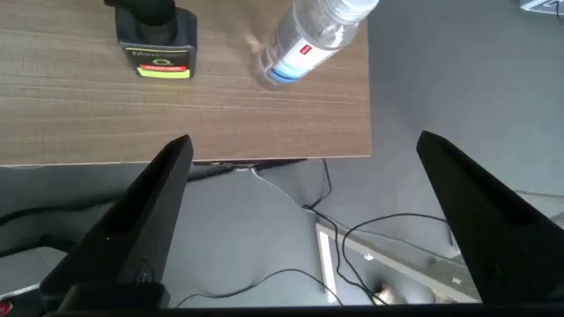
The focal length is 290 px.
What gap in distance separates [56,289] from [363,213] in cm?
128.0

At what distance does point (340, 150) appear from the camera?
0.413 metres

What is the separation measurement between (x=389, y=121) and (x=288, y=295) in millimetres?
853

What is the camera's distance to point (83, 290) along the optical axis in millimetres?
60

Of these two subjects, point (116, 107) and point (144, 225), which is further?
point (116, 107)

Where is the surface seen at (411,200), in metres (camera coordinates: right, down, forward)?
(0.604, 0.205, 1.343)

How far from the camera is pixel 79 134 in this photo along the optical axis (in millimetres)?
308

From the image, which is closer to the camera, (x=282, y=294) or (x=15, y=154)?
(x=15, y=154)

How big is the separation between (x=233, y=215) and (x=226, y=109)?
30.57 inches

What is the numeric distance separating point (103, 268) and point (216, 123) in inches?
11.76

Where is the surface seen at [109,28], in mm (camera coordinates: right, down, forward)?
(-191, -142, 316)

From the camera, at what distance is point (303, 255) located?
117.8 cm

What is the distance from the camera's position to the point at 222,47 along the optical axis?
14.12 inches

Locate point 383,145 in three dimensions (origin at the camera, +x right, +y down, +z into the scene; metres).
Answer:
(0.450, -0.048, 1.272)

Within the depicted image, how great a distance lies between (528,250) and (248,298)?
1.179 meters

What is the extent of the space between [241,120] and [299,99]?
0.086 meters

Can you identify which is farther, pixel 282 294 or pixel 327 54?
pixel 282 294

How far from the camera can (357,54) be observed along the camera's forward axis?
42.7 cm

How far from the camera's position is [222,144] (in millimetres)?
358

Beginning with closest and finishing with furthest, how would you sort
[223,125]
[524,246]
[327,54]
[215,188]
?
1. [524,246]
2. [327,54]
3. [223,125]
4. [215,188]

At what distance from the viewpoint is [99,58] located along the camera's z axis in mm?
314

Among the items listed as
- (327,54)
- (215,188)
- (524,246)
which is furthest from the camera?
(215,188)

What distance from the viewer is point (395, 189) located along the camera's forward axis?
130.5 cm
